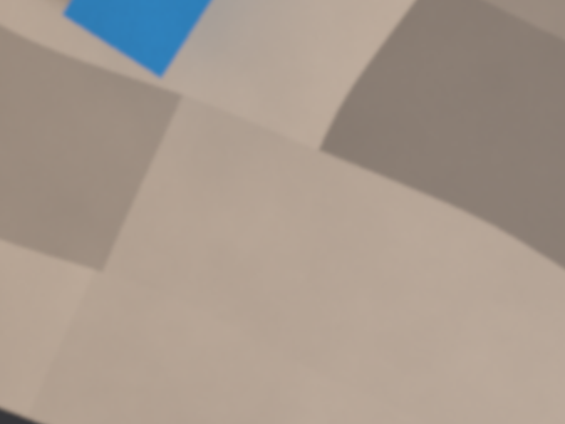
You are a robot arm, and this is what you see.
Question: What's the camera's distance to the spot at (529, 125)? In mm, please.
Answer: 274 millimetres

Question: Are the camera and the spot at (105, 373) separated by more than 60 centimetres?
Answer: No

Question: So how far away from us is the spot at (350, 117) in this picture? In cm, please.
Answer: 27.5 centimetres

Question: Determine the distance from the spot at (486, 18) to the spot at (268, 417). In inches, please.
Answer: 5.0 inches

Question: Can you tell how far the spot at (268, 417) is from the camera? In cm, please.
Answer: 31.1 centimetres

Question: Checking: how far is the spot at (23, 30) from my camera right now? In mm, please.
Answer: 270 millimetres

